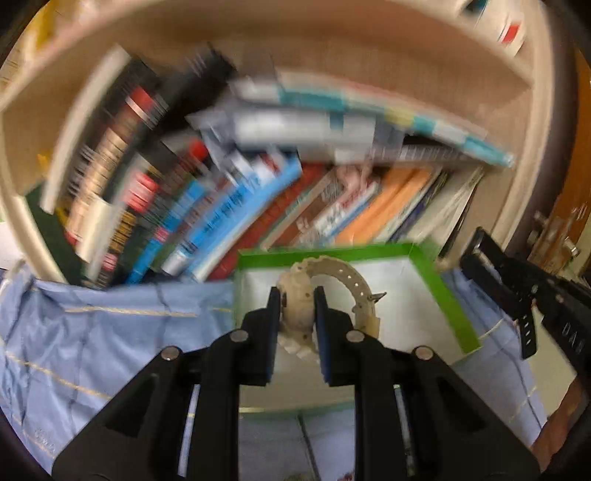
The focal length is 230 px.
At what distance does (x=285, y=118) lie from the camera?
0.592ft

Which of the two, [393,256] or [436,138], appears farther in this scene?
[393,256]

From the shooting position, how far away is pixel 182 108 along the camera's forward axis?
18.6 centimetres

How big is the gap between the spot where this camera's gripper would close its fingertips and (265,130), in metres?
0.143

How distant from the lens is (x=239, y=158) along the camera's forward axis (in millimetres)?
235

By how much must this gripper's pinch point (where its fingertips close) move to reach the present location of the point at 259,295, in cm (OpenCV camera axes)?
(-5.5, 5.6, 19.9)

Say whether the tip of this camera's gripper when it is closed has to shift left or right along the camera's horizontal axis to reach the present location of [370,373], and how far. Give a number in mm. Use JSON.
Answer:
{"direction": "right", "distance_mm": 23}

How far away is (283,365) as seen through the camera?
0.782 ft

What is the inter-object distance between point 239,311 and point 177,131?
0.208 m

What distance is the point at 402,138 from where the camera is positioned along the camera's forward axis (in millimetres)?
186

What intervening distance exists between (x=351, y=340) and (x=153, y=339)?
29.8 cm

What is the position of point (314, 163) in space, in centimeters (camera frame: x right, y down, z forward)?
(2.0, -7.9, 24.0)

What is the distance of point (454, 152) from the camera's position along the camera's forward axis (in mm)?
208

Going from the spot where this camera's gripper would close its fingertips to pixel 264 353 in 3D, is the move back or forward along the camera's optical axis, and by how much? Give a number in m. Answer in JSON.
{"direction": "back", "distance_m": 0.059}

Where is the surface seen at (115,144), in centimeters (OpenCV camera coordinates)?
(-20.7, -10.5, 18.4)

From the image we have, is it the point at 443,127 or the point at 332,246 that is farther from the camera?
the point at 332,246

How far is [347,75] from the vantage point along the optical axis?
330mm

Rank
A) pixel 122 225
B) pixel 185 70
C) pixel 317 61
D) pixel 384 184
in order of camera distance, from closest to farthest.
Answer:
1. pixel 185 70
2. pixel 122 225
3. pixel 384 184
4. pixel 317 61

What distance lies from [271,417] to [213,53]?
0.370 metres

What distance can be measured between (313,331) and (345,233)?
0.228 metres

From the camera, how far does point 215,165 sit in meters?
0.210

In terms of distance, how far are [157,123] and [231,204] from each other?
0.430ft

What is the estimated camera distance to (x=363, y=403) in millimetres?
46

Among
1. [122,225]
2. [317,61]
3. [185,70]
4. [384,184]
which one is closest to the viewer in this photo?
[185,70]

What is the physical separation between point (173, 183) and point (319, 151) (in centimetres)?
15.1

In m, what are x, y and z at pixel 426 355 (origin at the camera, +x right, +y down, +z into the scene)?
(0.045, 0.041, 0.060)

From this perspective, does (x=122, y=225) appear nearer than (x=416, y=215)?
Yes
